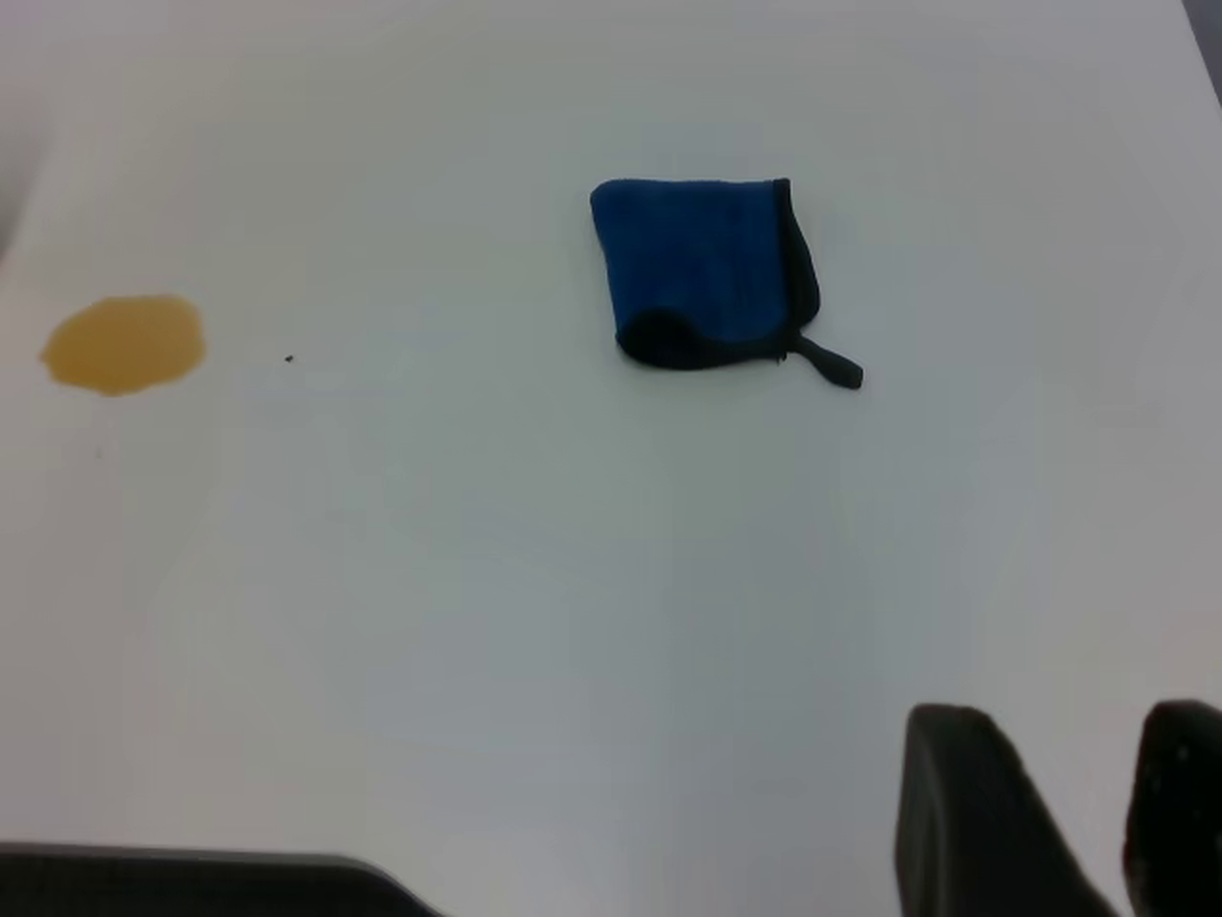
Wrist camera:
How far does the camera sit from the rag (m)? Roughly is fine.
0.60 meters
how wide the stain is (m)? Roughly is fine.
0.08 meters
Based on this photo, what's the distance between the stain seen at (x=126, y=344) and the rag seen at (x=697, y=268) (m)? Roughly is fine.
0.30 meters
